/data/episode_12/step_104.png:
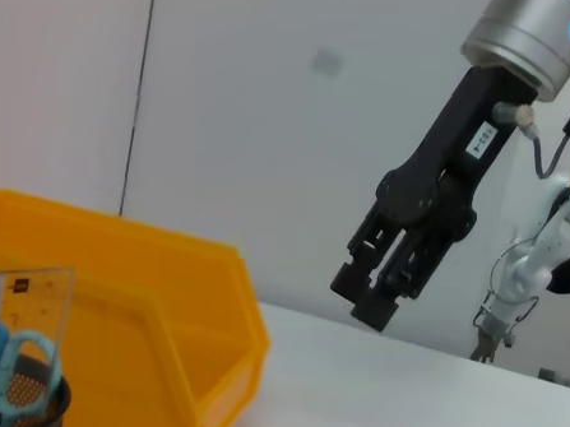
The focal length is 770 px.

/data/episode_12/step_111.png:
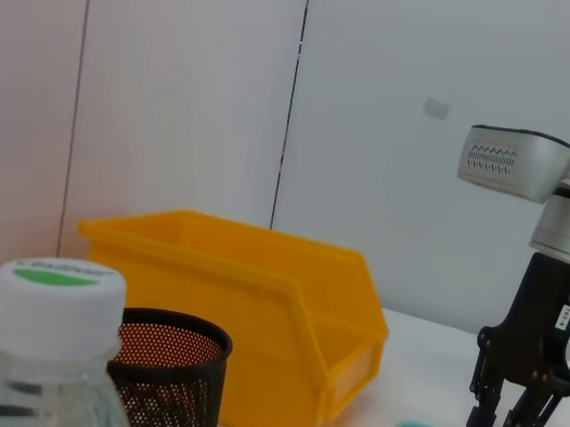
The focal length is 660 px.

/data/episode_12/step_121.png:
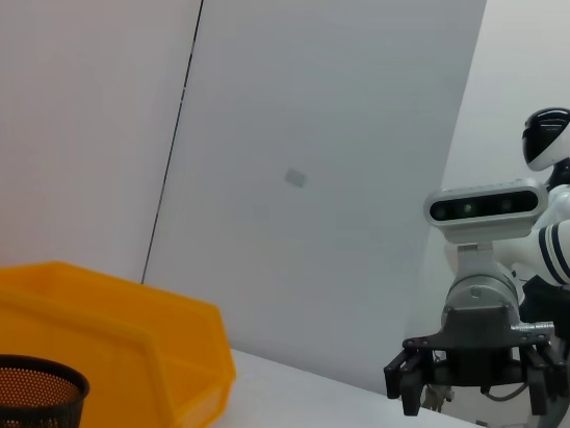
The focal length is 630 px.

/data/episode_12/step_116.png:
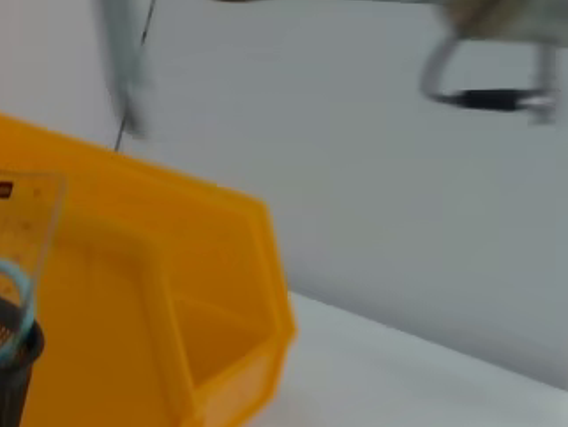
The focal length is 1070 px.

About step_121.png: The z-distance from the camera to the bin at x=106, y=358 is 19.5 inches.
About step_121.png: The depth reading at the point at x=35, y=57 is 25.1 inches.
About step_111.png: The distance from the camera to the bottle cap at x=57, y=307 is 6.2 inches.
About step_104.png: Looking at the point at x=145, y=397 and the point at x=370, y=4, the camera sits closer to the point at x=145, y=397.
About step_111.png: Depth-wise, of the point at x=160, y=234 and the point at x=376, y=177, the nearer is the point at x=160, y=234.
